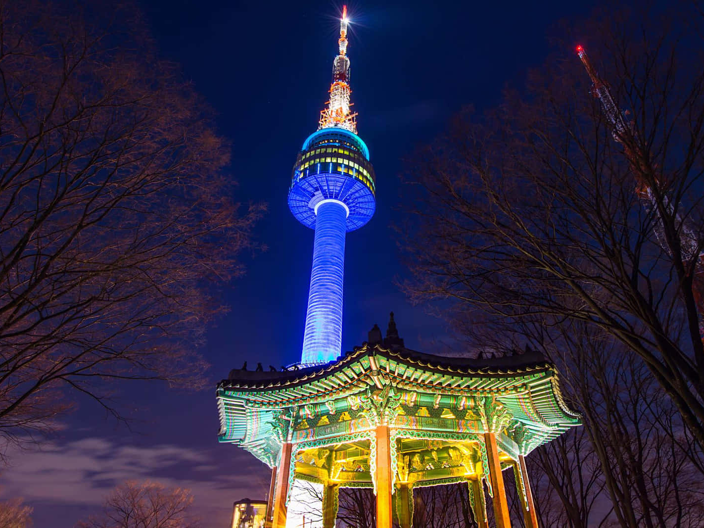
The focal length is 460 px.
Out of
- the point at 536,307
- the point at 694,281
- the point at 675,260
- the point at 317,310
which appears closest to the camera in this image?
the point at 675,260

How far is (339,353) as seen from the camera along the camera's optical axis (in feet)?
124

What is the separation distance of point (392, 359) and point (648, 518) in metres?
8.67

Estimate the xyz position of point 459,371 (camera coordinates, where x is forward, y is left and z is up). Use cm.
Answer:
(1068, -253, -251)

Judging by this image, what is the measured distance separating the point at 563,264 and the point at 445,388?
507 centimetres

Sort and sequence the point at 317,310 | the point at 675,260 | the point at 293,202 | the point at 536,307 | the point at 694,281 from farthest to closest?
the point at 293,202
the point at 317,310
the point at 694,281
the point at 536,307
the point at 675,260

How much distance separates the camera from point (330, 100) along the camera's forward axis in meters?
54.3

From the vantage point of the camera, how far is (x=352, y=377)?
10861 mm

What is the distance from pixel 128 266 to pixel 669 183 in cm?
853

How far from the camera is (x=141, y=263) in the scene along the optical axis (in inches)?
325

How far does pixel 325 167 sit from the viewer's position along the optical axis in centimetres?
4760

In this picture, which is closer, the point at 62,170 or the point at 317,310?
the point at 62,170

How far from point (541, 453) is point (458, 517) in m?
7.85

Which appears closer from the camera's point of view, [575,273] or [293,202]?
[575,273]

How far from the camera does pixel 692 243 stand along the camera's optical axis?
372 inches

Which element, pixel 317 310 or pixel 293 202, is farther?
pixel 293 202

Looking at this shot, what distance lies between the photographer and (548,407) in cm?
1201

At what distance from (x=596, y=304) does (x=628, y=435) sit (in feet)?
29.0

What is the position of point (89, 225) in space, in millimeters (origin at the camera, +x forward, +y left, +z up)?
(7668, 4175, 617)

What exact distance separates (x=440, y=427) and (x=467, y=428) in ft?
2.49

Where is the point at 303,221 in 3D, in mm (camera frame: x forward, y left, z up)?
(53376, 5491, 4806)

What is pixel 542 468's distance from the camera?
56.4ft

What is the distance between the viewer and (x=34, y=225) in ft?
22.5
